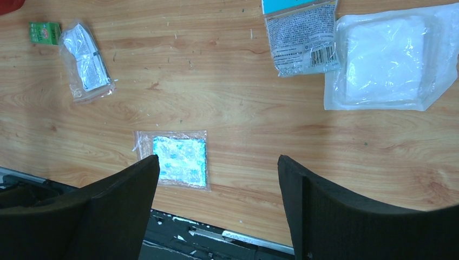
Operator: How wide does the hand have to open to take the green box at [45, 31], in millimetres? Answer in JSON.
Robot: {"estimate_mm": 33}
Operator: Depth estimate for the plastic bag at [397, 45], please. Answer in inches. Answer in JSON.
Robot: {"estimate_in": 8.2}
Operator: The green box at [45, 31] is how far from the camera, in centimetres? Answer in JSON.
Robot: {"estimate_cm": 37.6}
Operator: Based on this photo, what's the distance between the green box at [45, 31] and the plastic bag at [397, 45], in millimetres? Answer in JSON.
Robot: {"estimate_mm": 489}
